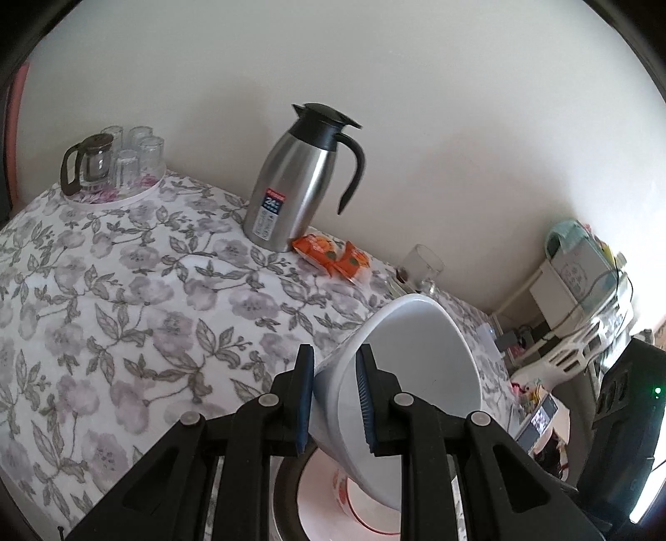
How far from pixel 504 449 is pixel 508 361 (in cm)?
77.2

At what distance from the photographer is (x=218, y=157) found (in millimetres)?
503

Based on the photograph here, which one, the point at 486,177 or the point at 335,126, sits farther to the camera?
the point at 486,177

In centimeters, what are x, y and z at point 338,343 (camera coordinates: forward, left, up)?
(40.0, -1.0, -9.2)

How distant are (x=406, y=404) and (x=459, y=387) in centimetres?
10.1

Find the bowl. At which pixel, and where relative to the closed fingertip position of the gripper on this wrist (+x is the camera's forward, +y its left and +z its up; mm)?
(416, 374), offset (32, -58, -26)

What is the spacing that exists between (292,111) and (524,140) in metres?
0.559

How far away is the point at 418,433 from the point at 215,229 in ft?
1.557

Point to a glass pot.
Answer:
[108, 162]

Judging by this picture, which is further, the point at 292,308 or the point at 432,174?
the point at 432,174

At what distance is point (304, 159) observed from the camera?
373mm

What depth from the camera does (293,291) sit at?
426mm

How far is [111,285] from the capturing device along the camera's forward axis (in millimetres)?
266

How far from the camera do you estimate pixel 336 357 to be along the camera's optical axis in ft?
0.333

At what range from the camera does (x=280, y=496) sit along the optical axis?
171mm

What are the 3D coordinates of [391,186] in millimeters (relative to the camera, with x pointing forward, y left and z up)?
(544, -136, 229)

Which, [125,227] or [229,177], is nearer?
[125,227]

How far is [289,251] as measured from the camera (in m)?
0.496

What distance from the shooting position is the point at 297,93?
1.359 ft
